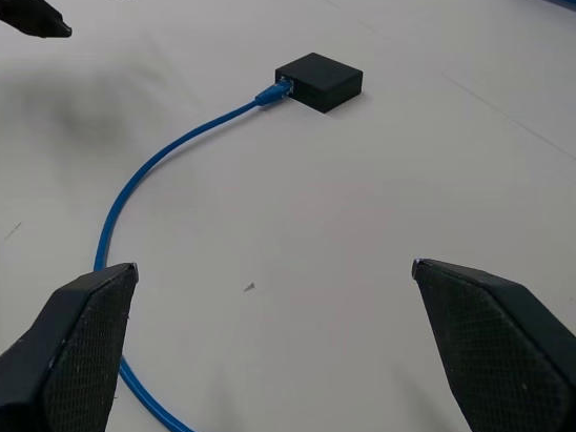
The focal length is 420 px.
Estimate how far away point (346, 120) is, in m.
0.298
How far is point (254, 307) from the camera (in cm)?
20.1
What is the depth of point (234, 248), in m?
0.227
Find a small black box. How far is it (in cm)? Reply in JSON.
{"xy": [325, 82], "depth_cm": 30.4}
